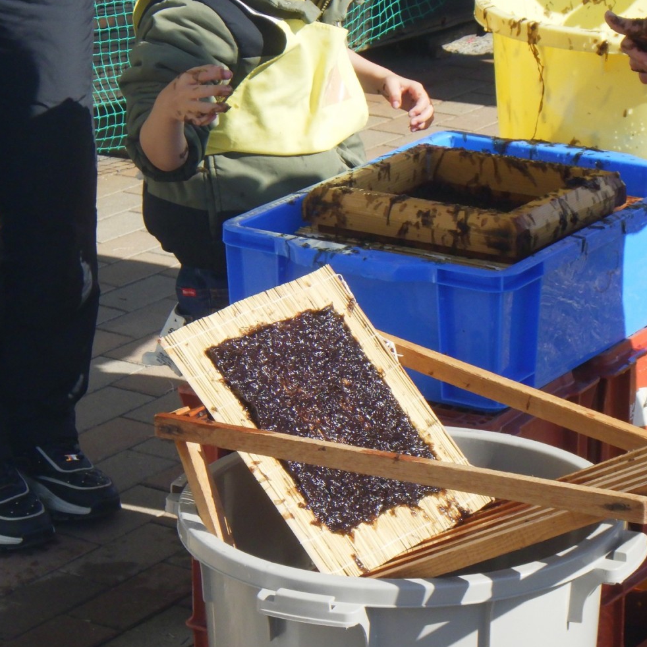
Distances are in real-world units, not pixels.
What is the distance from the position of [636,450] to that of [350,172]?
107 cm

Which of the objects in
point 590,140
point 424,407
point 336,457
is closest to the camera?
point 336,457

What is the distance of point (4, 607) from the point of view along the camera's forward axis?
2730 mm

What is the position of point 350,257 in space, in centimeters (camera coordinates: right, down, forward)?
(5, -13, 222)

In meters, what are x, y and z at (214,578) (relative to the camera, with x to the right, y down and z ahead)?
(-0.17, 0.39, 1.79)

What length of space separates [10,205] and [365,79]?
3.20ft

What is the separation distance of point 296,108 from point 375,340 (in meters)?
0.81

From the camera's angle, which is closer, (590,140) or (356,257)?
(356,257)

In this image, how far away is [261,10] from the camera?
2595 millimetres

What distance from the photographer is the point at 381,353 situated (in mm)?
2060

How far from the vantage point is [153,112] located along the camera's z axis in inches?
94.0

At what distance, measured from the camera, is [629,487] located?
5.13ft

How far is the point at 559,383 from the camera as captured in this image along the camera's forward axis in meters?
2.32

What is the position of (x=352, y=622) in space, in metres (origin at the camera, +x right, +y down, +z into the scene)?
(0.04, 0.41, 1.58)

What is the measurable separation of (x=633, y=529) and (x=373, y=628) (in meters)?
1.03

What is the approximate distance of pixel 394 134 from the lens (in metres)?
6.02

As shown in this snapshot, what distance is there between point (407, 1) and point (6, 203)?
471 cm

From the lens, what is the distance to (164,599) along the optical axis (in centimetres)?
276

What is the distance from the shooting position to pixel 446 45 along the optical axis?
7.71 m

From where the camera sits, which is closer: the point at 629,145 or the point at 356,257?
the point at 356,257

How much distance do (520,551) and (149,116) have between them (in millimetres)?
1168

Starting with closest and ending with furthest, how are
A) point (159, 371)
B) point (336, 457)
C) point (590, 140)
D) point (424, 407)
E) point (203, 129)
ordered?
point (336, 457), point (424, 407), point (203, 129), point (590, 140), point (159, 371)

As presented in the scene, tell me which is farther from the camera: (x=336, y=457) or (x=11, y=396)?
(x=11, y=396)
